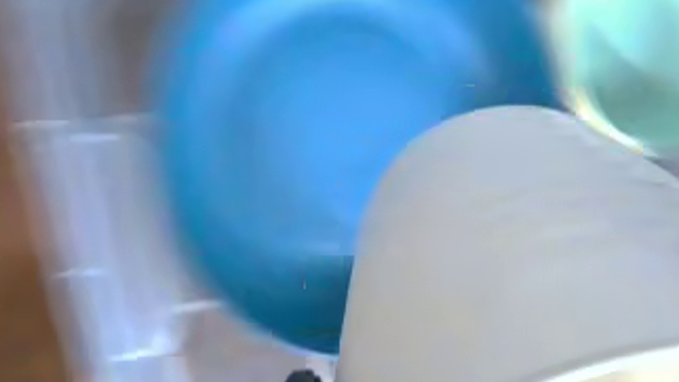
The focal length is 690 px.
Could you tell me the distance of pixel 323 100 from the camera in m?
0.352

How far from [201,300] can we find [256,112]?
106 millimetres

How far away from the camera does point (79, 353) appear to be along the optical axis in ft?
1.183

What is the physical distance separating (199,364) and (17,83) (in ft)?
0.571

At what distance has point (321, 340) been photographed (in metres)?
0.313

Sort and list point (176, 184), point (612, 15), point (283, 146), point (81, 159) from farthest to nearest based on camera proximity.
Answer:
point (612, 15) > point (283, 146) > point (176, 184) > point (81, 159)

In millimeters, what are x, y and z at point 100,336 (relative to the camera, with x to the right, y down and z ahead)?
(-83, 50, 239)

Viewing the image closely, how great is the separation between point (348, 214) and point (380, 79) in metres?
0.073

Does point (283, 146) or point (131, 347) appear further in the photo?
point (283, 146)

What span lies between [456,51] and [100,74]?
18.5 centimetres

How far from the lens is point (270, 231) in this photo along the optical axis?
0.340 m

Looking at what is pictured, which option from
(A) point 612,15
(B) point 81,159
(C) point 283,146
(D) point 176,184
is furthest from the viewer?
(A) point 612,15

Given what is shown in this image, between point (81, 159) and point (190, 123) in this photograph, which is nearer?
point (81, 159)

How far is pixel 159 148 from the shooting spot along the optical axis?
0.973ft

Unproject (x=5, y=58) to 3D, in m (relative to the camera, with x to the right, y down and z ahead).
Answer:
(-0.169, -0.067, 0.343)

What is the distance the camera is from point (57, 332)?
35.8 cm

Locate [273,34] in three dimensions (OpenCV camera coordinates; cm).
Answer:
(-3.2, -7.7, 33.3)

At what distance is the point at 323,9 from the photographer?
13.28 inches

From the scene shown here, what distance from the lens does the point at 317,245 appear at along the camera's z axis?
13.75 inches

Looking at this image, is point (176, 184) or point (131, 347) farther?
point (176, 184)

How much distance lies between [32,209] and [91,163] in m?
0.112

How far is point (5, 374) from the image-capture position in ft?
1.160

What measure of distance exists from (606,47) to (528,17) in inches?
3.26
